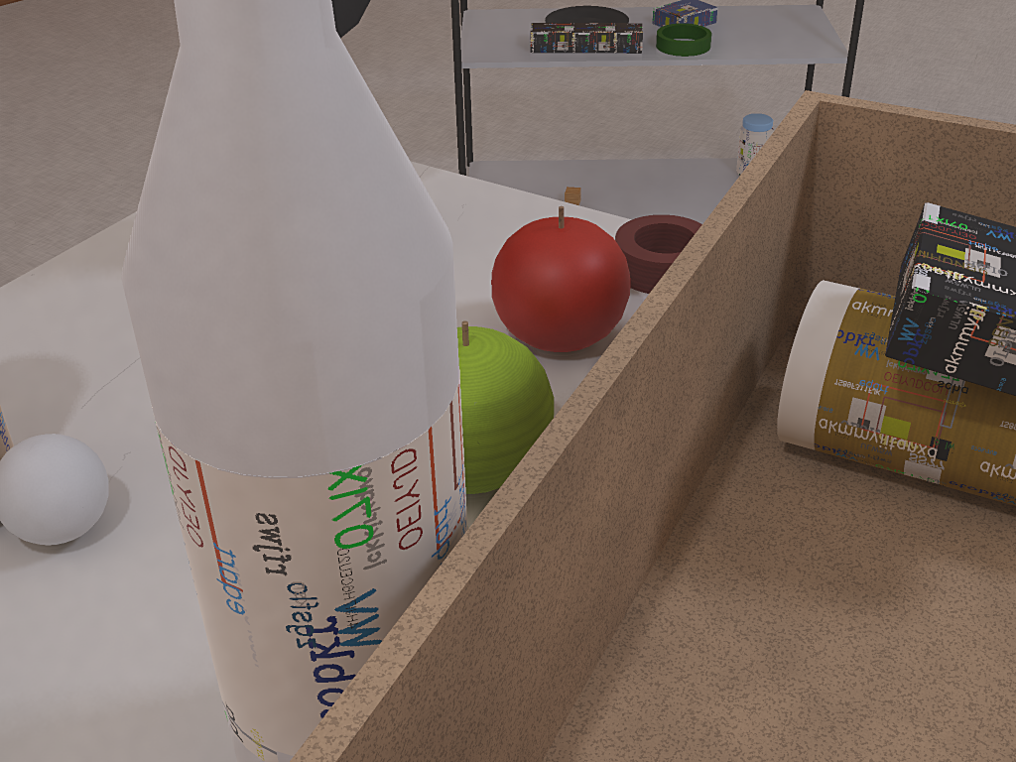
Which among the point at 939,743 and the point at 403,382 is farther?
the point at 939,743

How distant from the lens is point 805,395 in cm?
46.6

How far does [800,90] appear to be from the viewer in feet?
8.82

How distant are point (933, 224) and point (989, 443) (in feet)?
0.27

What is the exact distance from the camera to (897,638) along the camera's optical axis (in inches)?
16.54

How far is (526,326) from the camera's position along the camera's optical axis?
54.6 centimetres

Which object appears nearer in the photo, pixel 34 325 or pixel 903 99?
pixel 34 325

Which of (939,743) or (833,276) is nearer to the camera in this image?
(939,743)

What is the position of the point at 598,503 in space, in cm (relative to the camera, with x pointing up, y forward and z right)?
(-3.7, 36.5, 2.8)

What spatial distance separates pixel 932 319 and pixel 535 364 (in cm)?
15.0

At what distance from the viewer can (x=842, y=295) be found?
475mm

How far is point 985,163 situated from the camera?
1.613ft

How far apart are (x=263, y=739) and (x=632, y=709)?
0.417 feet

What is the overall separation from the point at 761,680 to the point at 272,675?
176 mm

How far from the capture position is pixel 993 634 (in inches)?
16.56

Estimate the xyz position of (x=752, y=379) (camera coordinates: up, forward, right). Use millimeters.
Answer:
(1, 532, 108)

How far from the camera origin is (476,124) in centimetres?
257.1
